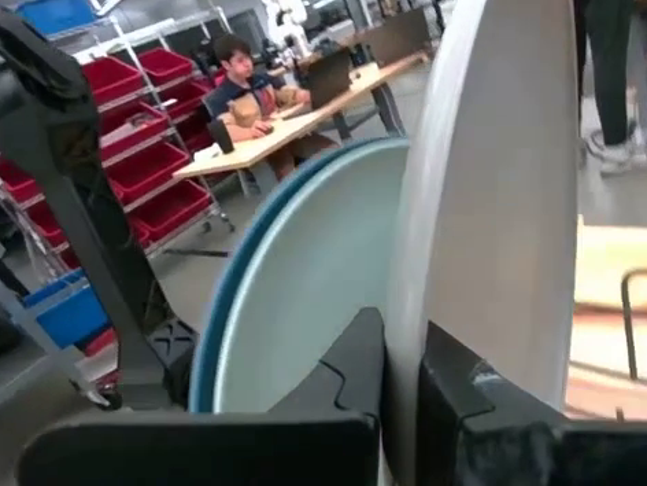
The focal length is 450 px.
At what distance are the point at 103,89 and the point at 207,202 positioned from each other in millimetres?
1065

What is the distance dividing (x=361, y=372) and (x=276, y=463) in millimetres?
35

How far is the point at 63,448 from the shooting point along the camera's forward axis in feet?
0.118

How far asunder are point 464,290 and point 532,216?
4.9 centimetres

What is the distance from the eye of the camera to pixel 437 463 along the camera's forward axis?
0.222ft

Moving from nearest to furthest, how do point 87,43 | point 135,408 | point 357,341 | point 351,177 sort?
point 357,341
point 351,177
point 135,408
point 87,43

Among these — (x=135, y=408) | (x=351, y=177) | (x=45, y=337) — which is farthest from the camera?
(x=45, y=337)

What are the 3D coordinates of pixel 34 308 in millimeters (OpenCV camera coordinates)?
(-1367, 309, 2154)

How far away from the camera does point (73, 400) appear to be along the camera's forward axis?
2.238m

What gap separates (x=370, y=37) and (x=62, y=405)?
2.629 meters

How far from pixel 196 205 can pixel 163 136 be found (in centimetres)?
56.6

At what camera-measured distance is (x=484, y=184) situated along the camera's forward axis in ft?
0.457

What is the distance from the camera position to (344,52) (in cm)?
245.1

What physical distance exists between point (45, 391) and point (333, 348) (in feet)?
9.484

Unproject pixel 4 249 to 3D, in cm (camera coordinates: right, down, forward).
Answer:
(-222.8, 4.3, 318.5)

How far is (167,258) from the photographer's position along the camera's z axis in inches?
139.87

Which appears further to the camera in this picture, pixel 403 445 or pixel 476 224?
pixel 476 224

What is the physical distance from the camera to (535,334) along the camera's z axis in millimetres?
180

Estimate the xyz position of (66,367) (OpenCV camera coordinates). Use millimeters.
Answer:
(-1182, 572, 2086)

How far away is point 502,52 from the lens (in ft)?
0.416

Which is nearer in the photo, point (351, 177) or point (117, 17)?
point (351, 177)

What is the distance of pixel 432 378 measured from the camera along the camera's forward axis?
0.228ft

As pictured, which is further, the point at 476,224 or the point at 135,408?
the point at 135,408
